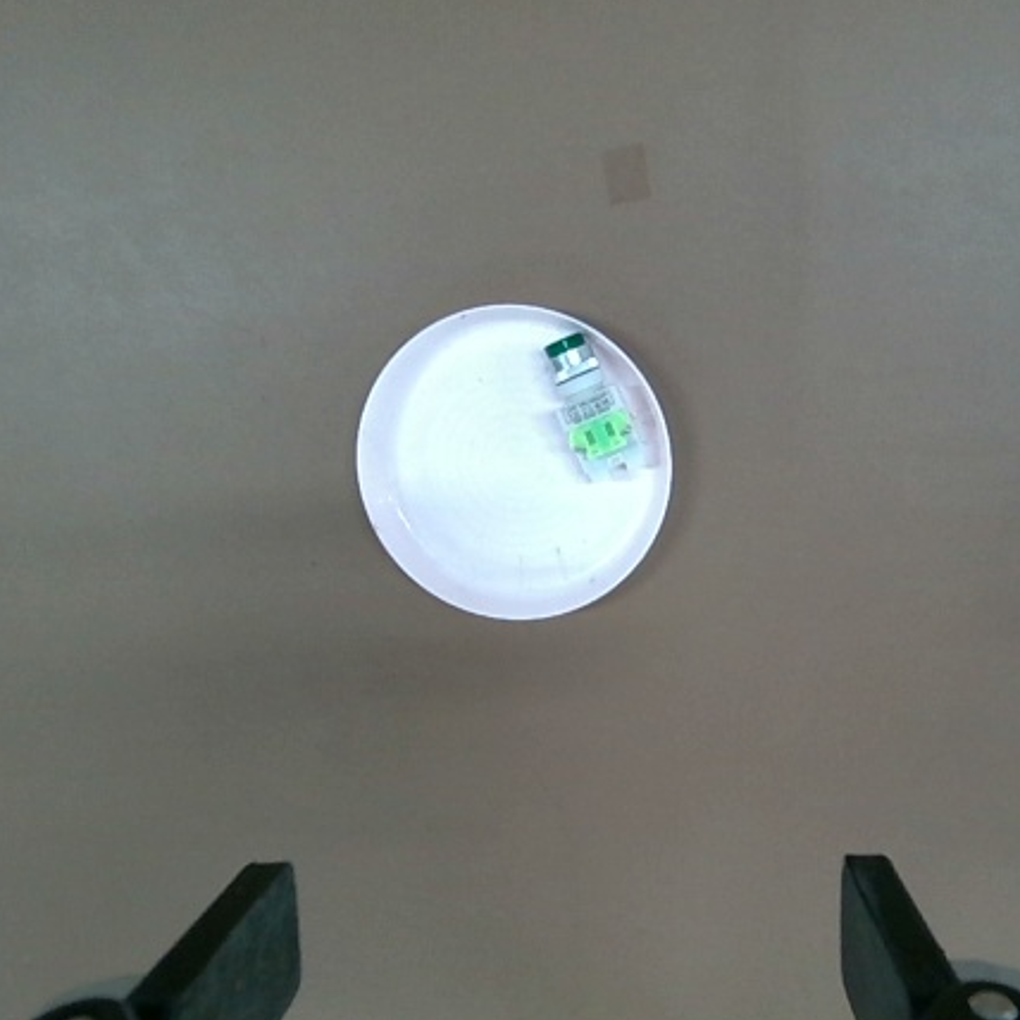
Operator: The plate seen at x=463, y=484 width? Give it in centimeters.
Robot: 18.7 centimeters
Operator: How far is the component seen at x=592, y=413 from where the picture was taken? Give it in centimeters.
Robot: 52.0 centimeters
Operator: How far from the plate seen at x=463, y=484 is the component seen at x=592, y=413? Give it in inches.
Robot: 3.7 inches
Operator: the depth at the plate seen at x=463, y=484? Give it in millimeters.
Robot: 555 millimeters
